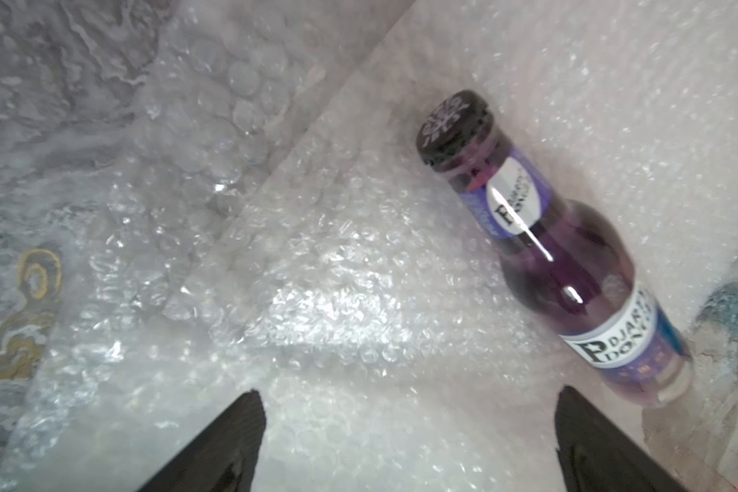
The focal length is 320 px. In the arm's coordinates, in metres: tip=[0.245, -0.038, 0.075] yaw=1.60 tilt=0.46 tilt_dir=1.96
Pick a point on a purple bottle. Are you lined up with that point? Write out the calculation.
Purple bottle: pixel (572, 275)
Going straight down, the gripper lands at: (351, 296)
Gap right in the picture ≈ 0.085 m
Gap up in the picture ≈ 0.013 m
Picture right, in the arm's axes = (cos(yaw), sin(yaw)) = (cos(1.60), sin(1.60)) = (-0.029, 1.000)
Picture up, in the arm's axes = (-sin(yaw), cos(yaw)) = (-1.000, -0.029)
Move = gap right × picture right + gap up × picture up = 0.085 × (-0.029, 1.000) + 0.013 × (-1.000, -0.029) = (-0.015, 0.085) m
Goal = tip + move = (0.245, -0.038) + (-0.015, 0.085) = (0.230, 0.047) m
Length of the move = √((-0.015)² + 0.085²) = 0.086 m
Lined up (within 0.02 m)? 0.086 ≥ 0.02, so no
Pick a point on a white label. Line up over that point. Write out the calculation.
White label: pixel (514, 203)
Going straight down, the gripper lands at: (351, 296)
Gap right in the picture ≈ 0.057 m
Gap up in the picture ≈ 0.044 m
Picture right, in the arm's axes = (cos(yaw), sin(yaw)) = (cos(1.60), sin(1.60)) = (-0.029, 1.000)
Picture up, in the arm's axes = (-sin(yaw), cos(yaw)) = (-1.000, -0.029)
Move = gap right × picture right + gap up × picture up = 0.057 × (-0.029, 1.000) + 0.044 × (-1.000, -0.029) = (-0.046, 0.056) m
Goal = tip + move = (0.245, -0.038) + (-0.046, 0.056) = (0.199, 0.018) m
Length of the move = √((-0.046)² + 0.056²) = 0.072 m
Lined up before the move (within 0.02 m)? 0.072 ≥ 0.02, so no
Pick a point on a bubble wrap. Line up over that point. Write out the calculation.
Bubble wrap: pixel (636, 41)
Going straight down, the gripper lands at: (351, 296)
Gap right in the picture ≈ 0.161 m
Gap up in the picture ≈ 0.108 m
Picture right, in the arm's axes = (cos(yaw), sin(yaw)) = (cos(1.60), sin(1.60)) = (-0.029, 1.000)
Picture up, in the arm's axes = (-sin(yaw), cos(yaw)) = (-1.000, -0.029)
Move = gap right × picture right + gap up × picture up = 0.161 × (-0.029, 1.000) + 0.108 × (-1.000, -0.029) = (-0.113, 0.158) m
Goal = tip + move = (0.245, -0.038) + (-0.113, 0.158) = (0.132, 0.120) m
Length of the move = √((-0.113)² + 0.158²) = 0.194 m
Lined up before the move (within 0.02 m)? 0.194 ≥ 0.02, so no
